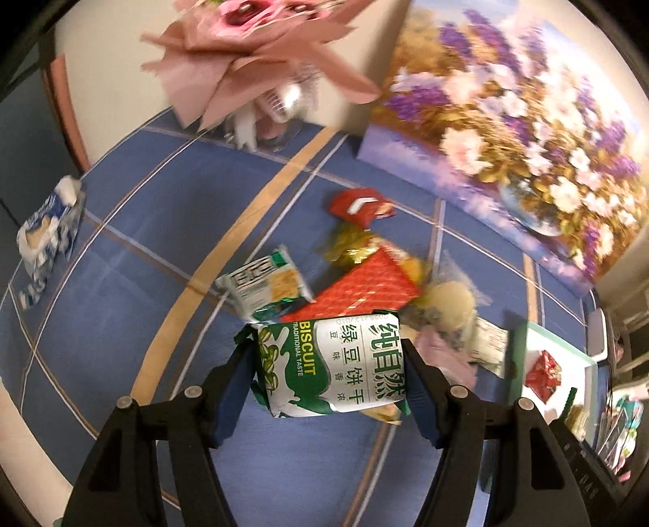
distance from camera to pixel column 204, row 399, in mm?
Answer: I'd estimate 67 millimeters.
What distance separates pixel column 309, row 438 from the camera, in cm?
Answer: It's roughly 18.7 centimeters from the lens.
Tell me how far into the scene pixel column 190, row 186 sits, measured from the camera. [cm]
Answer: Roughly 30.1 centimeters.
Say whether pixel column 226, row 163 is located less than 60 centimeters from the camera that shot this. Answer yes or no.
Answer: Yes
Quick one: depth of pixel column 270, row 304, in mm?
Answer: That's 216 millimeters.
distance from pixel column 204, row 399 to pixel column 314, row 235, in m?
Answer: About 0.243 meters apart.
